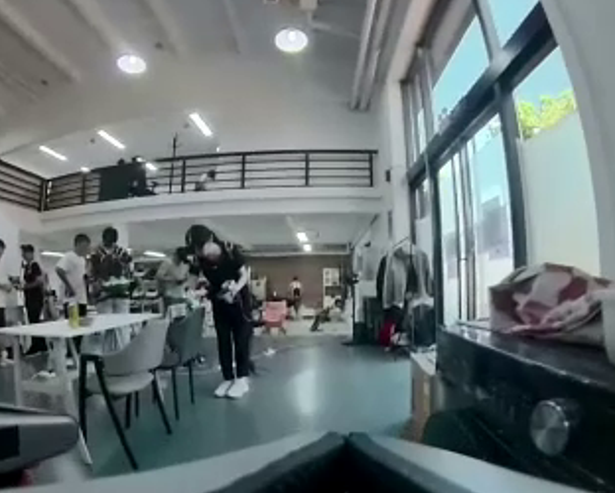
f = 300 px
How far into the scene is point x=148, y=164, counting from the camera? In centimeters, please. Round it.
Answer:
About 619 cm
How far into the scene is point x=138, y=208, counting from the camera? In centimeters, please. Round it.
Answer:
About 600 cm
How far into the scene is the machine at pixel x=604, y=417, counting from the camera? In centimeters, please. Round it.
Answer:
About 17 cm
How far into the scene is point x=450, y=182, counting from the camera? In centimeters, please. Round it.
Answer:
About 331 cm
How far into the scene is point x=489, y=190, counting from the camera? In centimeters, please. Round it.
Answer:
About 240 cm
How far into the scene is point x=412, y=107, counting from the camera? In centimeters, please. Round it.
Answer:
About 482 cm
